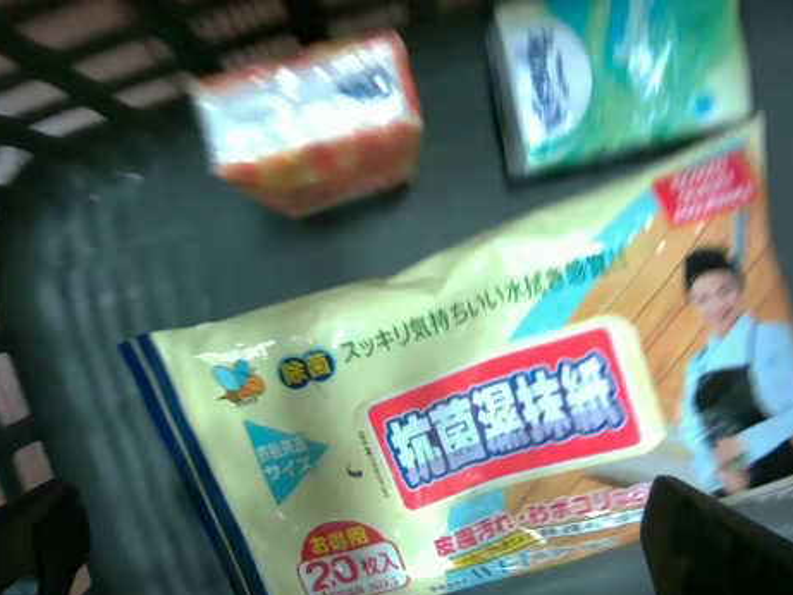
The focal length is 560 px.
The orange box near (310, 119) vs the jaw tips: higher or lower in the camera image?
In the camera image, the orange box near (310, 119) appears higher than the jaw tips.
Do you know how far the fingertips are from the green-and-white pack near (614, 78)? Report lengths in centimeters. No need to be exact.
Looks like 17 centimeters.
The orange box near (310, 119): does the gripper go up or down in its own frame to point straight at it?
For pointing at the orange box near (310, 119), the required vertical shift in the gripper's own frame is up.
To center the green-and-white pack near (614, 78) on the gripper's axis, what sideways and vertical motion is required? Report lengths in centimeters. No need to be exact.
The gripper should go 8 centimeters right and 6 centimeters up.
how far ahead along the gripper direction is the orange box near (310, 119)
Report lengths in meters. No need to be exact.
0.08 meters in the pointing direction.
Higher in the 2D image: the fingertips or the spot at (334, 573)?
In the 2D image, the fingertips appear higher than the spot at (334, 573).
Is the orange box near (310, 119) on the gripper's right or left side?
Left for the orange box near (310, 119).
